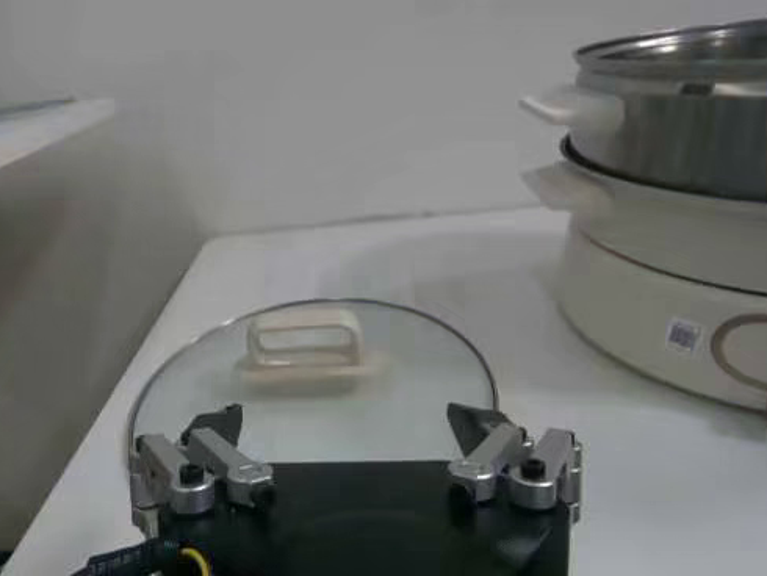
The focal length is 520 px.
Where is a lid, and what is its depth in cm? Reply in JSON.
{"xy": [343, 373], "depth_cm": 38.4}
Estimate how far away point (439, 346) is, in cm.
44.2
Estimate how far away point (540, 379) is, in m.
0.397
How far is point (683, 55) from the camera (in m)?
0.450
